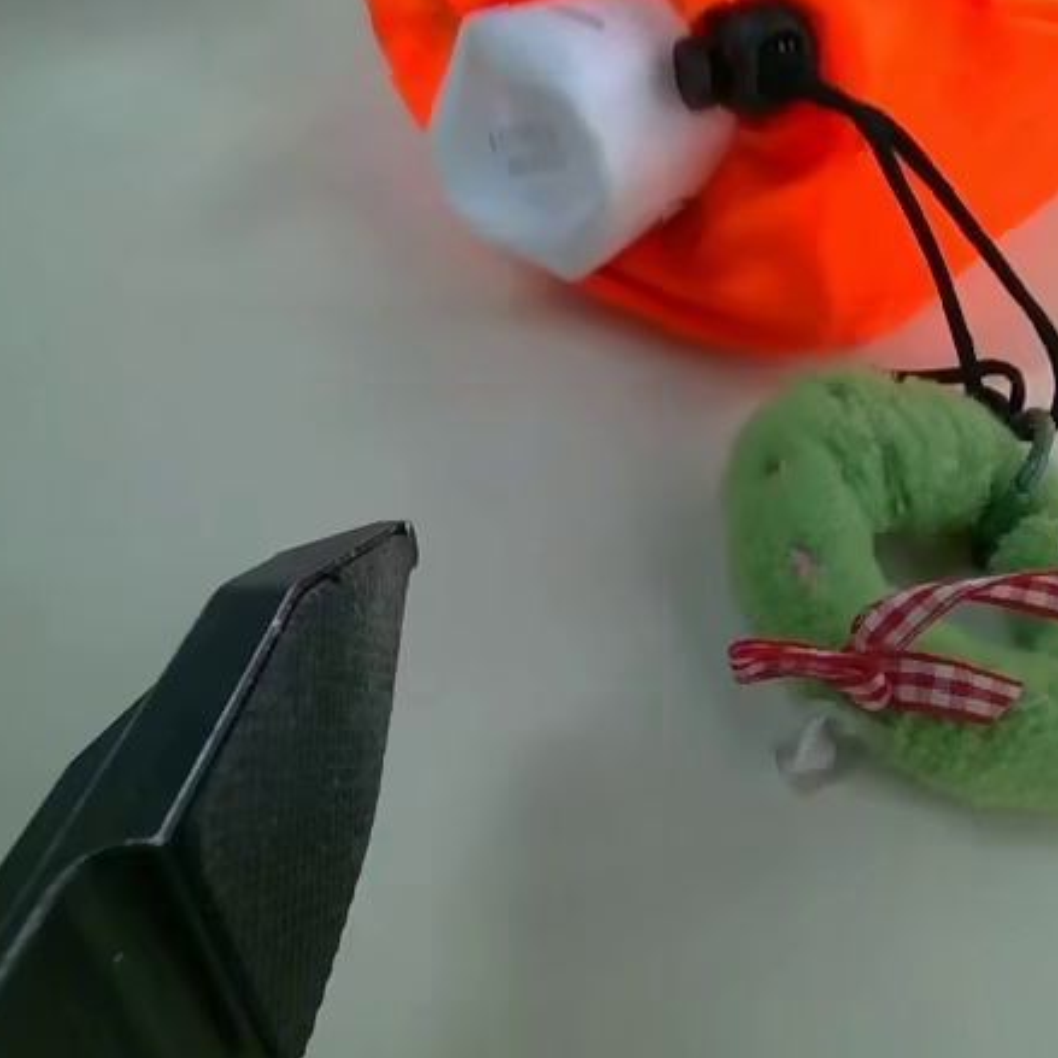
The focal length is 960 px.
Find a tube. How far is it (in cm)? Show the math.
Location: (553, 126)
Opposite edges: (450, 202), (674, 42)
Apparent span = √((674 - 450)² + (202 - 42)²) = 275 px
True span ≈ 4.4 cm
Depth = focal length × true span / apparent span = 960 × 4.4 / 275 = 15.4 cm
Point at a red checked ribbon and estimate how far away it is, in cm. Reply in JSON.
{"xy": [904, 659], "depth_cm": 12.3}
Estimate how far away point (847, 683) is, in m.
0.126
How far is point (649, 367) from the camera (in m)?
0.172
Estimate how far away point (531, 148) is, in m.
0.149
